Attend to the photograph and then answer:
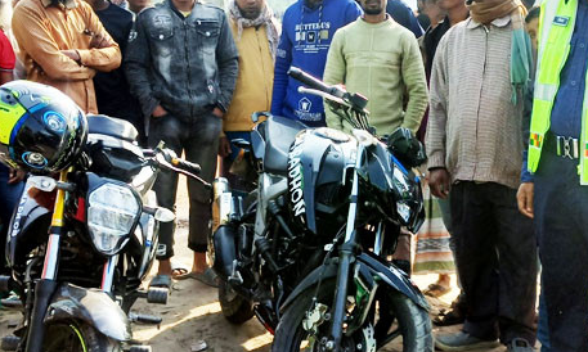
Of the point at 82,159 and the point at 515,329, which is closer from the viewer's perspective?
the point at 82,159

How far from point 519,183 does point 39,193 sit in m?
2.31

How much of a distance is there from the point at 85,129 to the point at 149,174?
1.13 ft

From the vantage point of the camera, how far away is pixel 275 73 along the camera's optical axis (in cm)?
499

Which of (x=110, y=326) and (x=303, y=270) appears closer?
(x=110, y=326)

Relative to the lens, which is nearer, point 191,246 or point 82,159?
point 82,159

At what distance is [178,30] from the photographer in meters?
4.85

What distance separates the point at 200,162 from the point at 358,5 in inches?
58.5

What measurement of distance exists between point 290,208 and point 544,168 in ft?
3.73

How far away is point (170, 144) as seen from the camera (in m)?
4.91

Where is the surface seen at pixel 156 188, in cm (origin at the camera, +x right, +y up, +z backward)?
(-90, -8, -499)

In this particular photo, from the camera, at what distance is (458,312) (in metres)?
4.48

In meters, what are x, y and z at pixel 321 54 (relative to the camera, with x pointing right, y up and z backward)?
(0.18, 0.79, -4.79)

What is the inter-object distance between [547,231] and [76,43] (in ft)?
9.64

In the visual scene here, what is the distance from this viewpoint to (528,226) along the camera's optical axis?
3781 mm

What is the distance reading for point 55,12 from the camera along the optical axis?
14.5ft

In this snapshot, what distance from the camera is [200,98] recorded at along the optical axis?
488 cm

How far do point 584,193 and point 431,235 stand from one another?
199 cm

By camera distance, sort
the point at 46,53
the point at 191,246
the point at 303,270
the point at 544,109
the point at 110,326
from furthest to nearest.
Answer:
the point at 191,246 > the point at 46,53 > the point at 303,270 > the point at 544,109 > the point at 110,326

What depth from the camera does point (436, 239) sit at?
4.79 metres

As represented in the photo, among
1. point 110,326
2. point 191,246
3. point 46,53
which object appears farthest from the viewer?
point 191,246

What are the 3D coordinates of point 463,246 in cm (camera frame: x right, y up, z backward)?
(92, -38, -403)

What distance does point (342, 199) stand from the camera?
3.27 m
